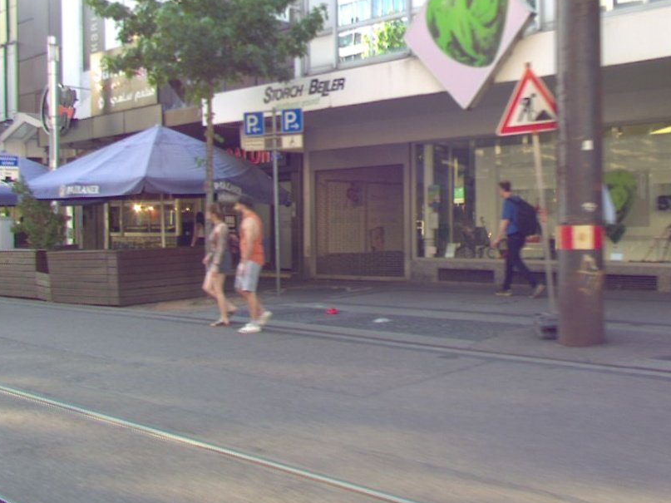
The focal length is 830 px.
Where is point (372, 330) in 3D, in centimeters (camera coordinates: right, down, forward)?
(53, 102, 1114)

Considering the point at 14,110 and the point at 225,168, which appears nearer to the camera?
the point at 225,168

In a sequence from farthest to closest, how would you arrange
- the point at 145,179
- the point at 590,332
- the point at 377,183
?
1. the point at 377,183
2. the point at 145,179
3. the point at 590,332

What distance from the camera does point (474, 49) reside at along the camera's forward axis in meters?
12.1

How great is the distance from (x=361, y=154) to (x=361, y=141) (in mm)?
262

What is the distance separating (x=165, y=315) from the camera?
1461 cm

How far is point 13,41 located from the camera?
99.8 ft

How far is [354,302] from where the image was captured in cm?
1459

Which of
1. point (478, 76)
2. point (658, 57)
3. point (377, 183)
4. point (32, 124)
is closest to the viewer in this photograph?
point (658, 57)

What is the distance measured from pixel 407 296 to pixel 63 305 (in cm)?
653

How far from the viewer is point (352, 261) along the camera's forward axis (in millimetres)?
18372

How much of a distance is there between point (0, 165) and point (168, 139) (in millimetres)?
7624

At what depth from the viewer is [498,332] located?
1012cm

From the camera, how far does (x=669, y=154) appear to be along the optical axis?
13.8m

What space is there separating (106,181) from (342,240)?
6.12 metres

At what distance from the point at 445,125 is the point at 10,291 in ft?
31.8

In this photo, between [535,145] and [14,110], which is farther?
[14,110]

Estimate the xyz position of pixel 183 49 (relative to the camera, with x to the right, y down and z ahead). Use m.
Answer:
(-2.31, -3.02, 12.97)

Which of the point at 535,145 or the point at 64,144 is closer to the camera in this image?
the point at 535,145

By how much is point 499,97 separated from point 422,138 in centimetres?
304

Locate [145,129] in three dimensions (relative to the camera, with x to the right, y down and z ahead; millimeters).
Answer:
(-4235, -2702, 19284)

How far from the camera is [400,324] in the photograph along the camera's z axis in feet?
37.7

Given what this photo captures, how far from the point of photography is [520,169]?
16.1m
